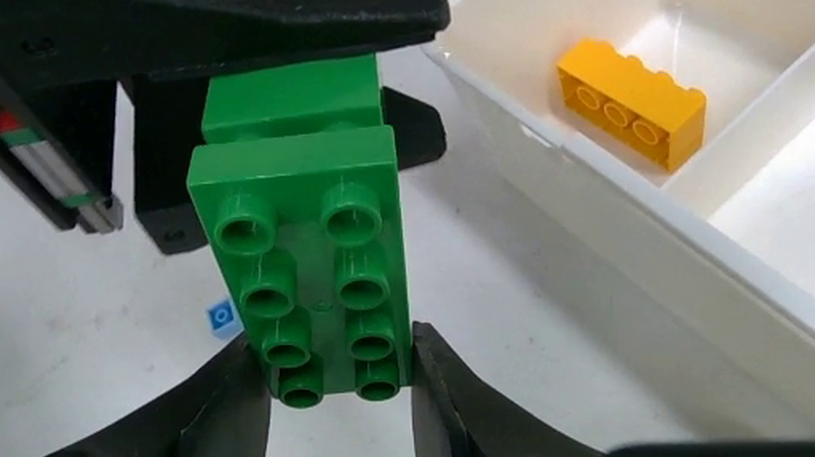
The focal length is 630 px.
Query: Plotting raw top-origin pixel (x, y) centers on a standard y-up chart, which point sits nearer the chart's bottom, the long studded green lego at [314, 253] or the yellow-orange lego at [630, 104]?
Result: the yellow-orange lego
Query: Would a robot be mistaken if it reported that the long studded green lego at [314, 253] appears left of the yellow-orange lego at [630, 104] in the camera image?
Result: no
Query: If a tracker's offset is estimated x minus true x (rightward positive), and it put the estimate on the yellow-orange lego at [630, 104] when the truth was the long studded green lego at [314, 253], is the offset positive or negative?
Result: positive
